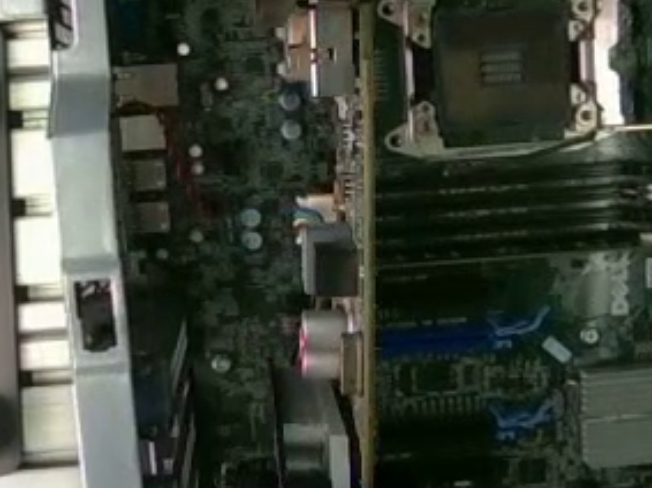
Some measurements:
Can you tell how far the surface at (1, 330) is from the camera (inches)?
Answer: 15.9 in
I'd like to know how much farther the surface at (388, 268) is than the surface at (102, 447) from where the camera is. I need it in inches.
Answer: 6.0 in
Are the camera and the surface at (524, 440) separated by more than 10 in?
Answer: Yes
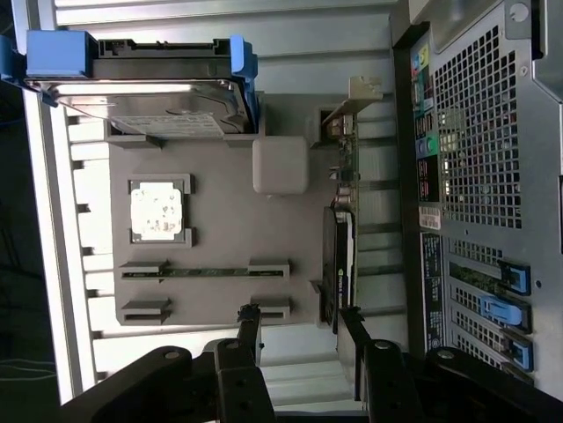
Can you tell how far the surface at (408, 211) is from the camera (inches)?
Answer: 12.1 in
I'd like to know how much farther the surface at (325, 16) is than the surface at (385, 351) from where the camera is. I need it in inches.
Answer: 8.3 in
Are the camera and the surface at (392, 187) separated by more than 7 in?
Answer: Yes
